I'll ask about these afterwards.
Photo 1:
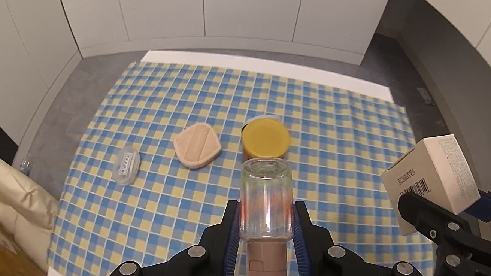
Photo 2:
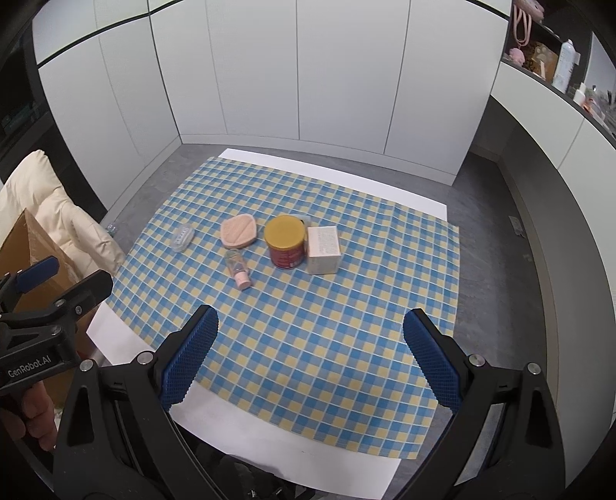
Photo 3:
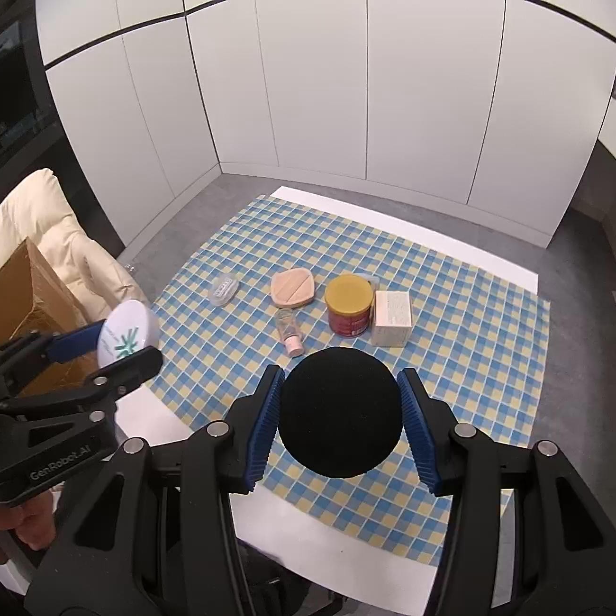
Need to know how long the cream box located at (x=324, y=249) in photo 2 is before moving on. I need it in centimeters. 7.0 centimetres.
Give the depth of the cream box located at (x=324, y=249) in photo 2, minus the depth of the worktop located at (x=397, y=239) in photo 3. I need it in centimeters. -16.2 centimetres.
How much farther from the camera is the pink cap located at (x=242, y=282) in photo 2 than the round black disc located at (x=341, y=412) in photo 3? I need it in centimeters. 20.8 centimetres.
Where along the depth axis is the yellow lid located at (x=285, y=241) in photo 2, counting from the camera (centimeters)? 31.2 centimetres.
